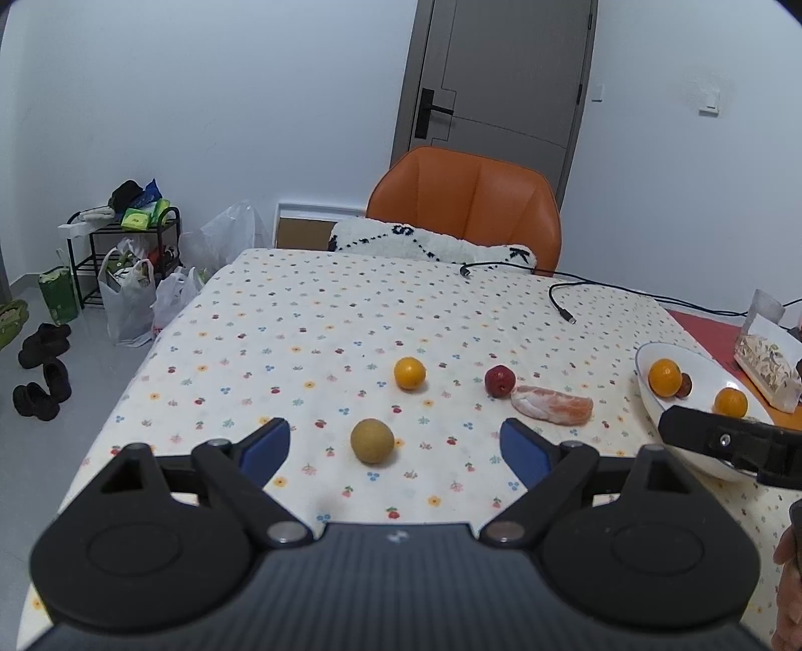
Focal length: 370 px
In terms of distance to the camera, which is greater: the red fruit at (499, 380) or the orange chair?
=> the orange chair
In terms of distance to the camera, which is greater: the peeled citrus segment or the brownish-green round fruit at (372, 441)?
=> the peeled citrus segment
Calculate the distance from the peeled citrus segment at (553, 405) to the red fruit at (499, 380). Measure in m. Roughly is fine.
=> 0.05 metres
